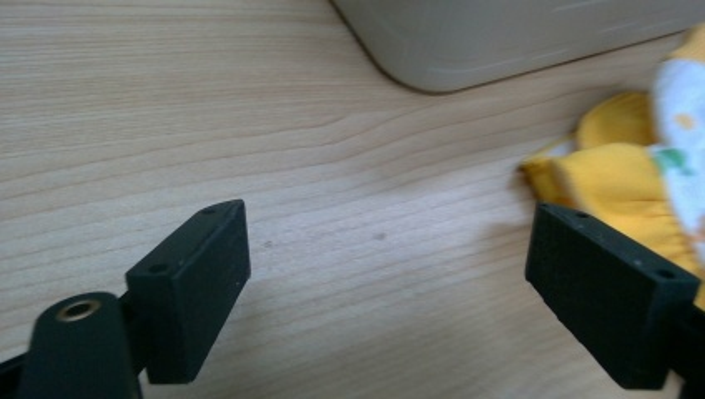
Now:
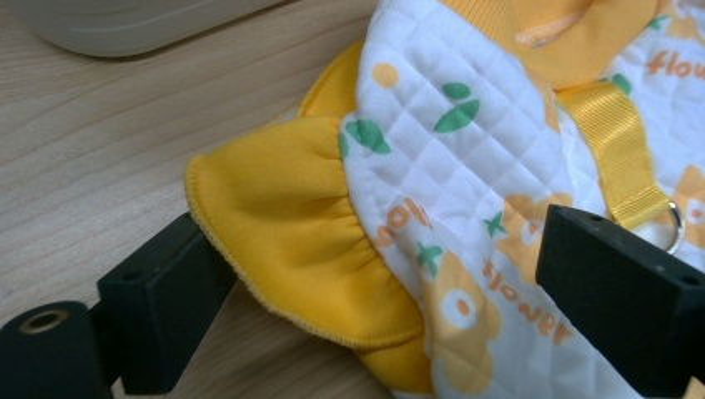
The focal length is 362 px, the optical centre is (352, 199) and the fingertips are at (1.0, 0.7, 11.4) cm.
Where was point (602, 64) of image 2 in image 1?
out of view
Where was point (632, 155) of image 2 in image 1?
out of view
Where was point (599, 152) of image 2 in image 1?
out of view
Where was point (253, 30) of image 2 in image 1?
[514, 87]
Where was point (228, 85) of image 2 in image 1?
[504, 121]
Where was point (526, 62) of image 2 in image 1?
out of view
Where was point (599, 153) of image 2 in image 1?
out of view
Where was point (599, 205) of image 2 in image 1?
out of view
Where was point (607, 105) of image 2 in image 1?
out of view
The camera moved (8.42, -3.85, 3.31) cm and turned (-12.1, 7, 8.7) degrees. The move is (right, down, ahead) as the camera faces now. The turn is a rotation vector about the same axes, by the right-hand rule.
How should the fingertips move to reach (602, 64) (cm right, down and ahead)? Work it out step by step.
In image 1: out of view, so can't triangulate
Depth ≈ 14.8 cm
Right of the camera = (x − centre x) × depth / focal length = (602 − 352) × 14.8 / 362 = 10.2 cm
Down from the camera = (y − centre y) × depth / focal length = (64 − 199) × 14.8 / 362 = -5.5 cm
From the fingertips = (right, down, depth) − fingertips = (10.2, -5.5, 14.8) − (1.0, 0.7, 11.4) = (9.2, -6.2, 3.4) cm
Would closing now pinch that exact spot? no
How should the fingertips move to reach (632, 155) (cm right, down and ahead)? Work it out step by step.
In image 1: out of view, so can't triangulate
Depth ≈ 13.2 cm
Right of the camera = (x − centre x) × depth / focal length = (632 − 352) × 13.2 / 362 = 10.2 cm
Down from the camera = (y − centre y) × depth / focal length = (155 − 199) × 13.2 / 362 = -1.6 cm
From the fingertips = (right, down, depth) − fingertips = (10.2, -1.6, 13.2) − (1.0, 0.7, 11.4) = (9.2, -2.3, 1.8) cm
Would closing now pinch that exact spot? no
